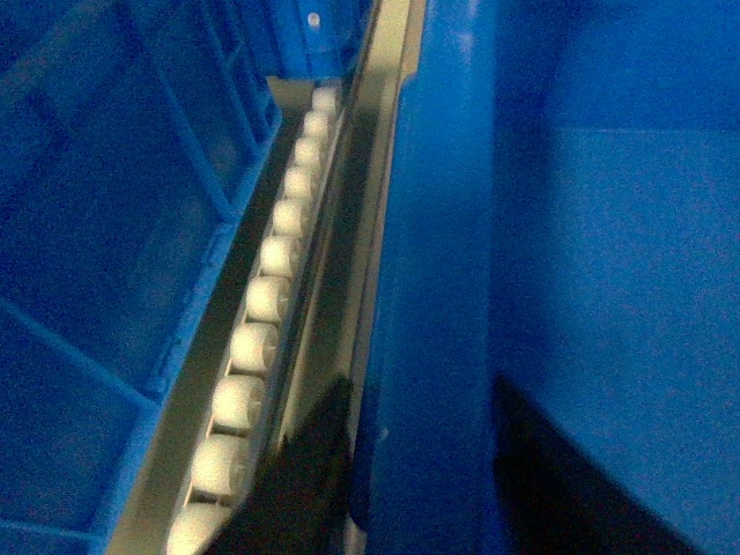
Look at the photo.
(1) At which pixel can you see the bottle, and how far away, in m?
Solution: not found
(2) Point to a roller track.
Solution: <260, 301>
